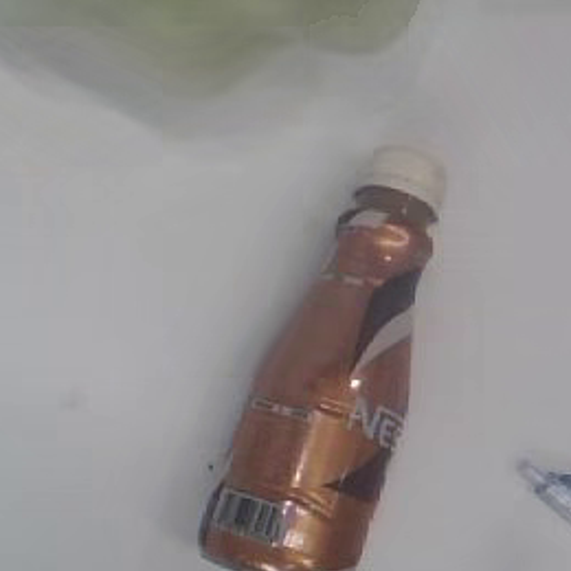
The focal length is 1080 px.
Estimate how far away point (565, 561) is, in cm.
43.2
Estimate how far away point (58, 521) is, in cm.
40.2
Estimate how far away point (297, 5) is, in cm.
42.6
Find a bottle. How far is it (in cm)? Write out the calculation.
Position in the image: (319, 429)
Opposite edges: (275, 342), (408, 389)
Apparent size = √((408 − 275)² + (389 − 342)²) = 141 px
Physical size ≈ 5.0 cm
Distance = focal length × physical size / apparent size = 1080 × 5.0 / 141 = 38.3 cm
